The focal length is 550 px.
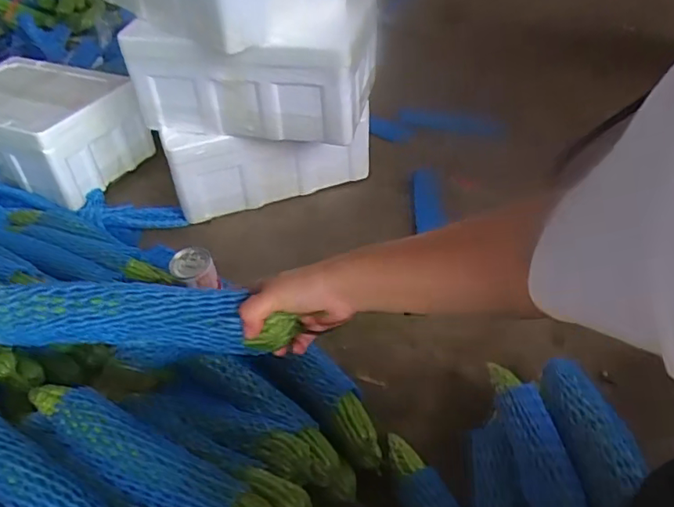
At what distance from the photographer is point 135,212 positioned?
1.029 metres

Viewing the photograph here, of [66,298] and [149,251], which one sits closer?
[66,298]

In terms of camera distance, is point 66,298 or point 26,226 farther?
point 26,226

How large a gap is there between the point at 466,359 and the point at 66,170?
31.87 inches

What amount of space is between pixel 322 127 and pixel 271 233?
298mm

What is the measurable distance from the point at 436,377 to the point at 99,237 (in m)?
0.607

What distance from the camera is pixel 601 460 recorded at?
0.614m

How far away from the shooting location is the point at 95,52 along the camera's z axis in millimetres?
1426

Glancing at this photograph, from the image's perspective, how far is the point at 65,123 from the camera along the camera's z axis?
976 millimetres

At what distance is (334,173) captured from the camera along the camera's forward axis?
1116mm

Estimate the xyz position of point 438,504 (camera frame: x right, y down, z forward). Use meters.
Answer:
(0.113, 0.280, 0.631)

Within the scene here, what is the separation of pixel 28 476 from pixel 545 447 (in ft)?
1.741

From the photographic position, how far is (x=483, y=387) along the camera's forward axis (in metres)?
0.792

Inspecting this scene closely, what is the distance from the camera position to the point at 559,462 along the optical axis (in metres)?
0.611

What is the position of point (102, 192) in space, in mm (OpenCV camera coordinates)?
(-469, -123, 1086)

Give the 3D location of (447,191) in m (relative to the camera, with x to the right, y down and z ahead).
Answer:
(0.242, -0.137, 1.217)

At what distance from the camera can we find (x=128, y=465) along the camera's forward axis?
1.731 feet

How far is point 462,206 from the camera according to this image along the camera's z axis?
4.052ft

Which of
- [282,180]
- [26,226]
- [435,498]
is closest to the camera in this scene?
[435,498]

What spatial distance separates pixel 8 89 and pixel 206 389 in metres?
0.839

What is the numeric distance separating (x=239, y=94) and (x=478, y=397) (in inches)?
23.37

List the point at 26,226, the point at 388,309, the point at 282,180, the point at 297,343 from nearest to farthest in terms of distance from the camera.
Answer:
the point at 388,309 < the point at 297,343 < the point at 26,226 < the point at 282,180

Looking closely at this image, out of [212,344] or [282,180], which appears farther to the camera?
[282,180]
